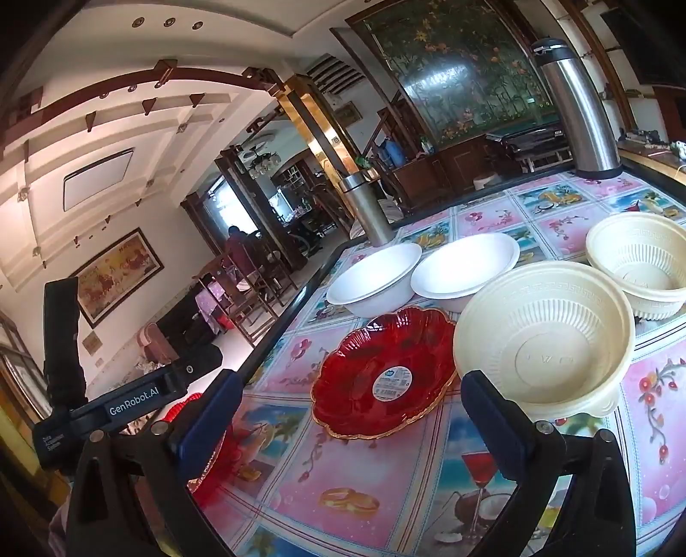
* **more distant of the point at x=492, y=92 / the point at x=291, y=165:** the point at x=291, y=165
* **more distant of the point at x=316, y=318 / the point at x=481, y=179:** the point at x=481, y=179
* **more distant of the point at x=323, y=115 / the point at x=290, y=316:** the point at x=323, y=115
